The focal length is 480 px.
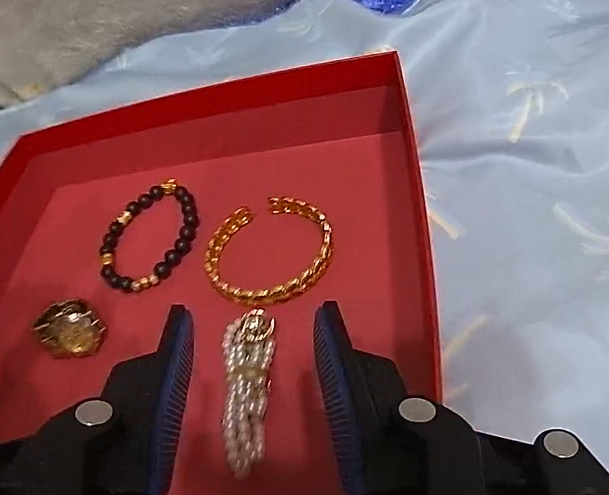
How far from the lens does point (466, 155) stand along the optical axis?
0.746 feet

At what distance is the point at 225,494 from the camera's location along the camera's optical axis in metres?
0.159

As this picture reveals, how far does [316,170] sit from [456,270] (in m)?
0.092

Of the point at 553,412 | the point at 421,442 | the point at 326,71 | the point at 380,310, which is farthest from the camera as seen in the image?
the point at 326,71

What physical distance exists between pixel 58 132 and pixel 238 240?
14.0 centimetres

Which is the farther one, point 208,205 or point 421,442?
point 208,205

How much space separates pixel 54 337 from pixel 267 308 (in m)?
0.102

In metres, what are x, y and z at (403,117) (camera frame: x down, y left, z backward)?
(-0.057, -0.045, -0.206)

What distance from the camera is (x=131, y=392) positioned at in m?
0.085

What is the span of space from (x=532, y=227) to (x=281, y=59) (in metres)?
0.184

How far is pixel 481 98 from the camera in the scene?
22.9 centimetres

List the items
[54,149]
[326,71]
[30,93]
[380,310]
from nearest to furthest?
[380,310]
[326,71]
[54,149]
[30,93]

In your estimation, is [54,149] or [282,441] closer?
[282,441]

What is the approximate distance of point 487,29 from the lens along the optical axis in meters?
0.243

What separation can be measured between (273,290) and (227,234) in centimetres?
4.5

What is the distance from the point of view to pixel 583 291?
170 mm

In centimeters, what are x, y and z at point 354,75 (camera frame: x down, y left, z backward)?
(-8.3, -2.6, -22.5)

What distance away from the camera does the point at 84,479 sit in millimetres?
62

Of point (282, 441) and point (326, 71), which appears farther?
point (326, 71)

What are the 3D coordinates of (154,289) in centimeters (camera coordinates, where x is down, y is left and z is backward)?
(2.1, 7.2, -22.6)

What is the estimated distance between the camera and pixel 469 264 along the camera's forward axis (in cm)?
19.5

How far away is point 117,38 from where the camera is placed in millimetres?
368

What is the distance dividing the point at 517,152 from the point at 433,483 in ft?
0.626
